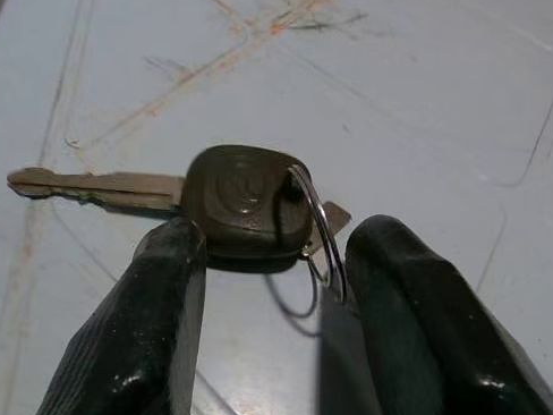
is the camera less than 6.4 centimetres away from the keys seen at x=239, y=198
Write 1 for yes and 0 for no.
0
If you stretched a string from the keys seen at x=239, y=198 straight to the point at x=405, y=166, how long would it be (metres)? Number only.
0.06
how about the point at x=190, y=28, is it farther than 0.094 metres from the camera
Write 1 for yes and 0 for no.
1
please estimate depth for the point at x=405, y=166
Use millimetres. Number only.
150
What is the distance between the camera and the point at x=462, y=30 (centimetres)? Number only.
22
